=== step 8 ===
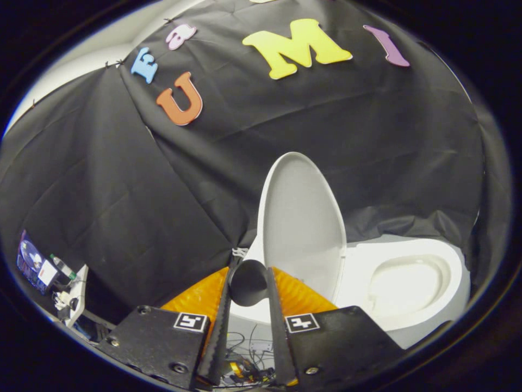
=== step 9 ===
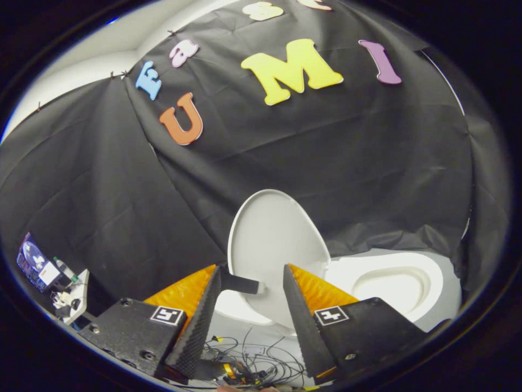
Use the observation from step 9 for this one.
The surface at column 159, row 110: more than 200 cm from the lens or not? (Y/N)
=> N.
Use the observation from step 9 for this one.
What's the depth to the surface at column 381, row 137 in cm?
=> 69.3 cm.
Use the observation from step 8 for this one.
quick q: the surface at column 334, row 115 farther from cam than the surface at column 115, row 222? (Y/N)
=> N.
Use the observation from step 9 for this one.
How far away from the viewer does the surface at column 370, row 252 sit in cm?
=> 101.0 cm.
